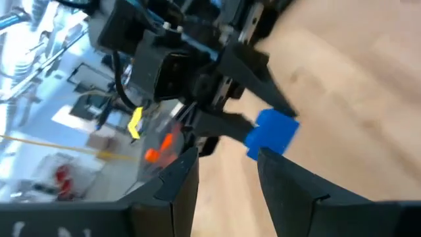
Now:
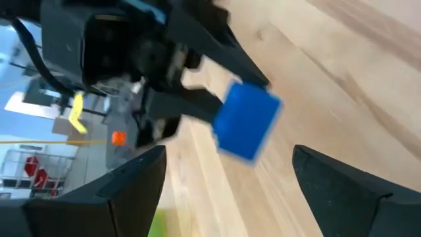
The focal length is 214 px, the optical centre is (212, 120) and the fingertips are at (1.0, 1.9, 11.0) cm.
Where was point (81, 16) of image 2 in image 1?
[162, 53]
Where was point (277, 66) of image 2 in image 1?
[309, 105]
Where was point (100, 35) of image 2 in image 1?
[170, 67]
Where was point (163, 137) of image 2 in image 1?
[201, 153]
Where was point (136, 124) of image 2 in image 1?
[183, 137]
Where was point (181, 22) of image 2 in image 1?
[229, 61]
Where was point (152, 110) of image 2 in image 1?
[198, 127]
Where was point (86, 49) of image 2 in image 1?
[160, 75]
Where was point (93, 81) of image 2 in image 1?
[159, 100]
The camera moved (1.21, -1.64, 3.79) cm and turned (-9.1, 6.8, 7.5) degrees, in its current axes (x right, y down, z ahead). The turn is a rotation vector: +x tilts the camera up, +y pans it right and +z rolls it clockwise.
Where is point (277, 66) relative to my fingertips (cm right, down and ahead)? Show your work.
Match in image 1: (309, 105)
Lens distortion: small
Corrected for the turn = (309, 105) rotated by (9.1, -6.8, -7.5) degrees = (277, 61)
Parallax in y = 61 - 66 = -5 px, too small to triangulate
Depth by eye ≈ 29.0 cm
Right of the camera = (x - centre x) × depth / focal length = (277 - 212) × 29.0 / 214 = 8.8 cm
Down from the camera = (y - centre y) × depth / focal length = (66 - 120) × 29.0 / 214 = -7.3 cm
From the fingertips = (right, down, depth) - fingertips = (8.8, -7.3, 29.0) - (1.0, 1.9, 11.0) = (7.8, -9.2, 18.0) cm
Is that point where the fingertips would close? no
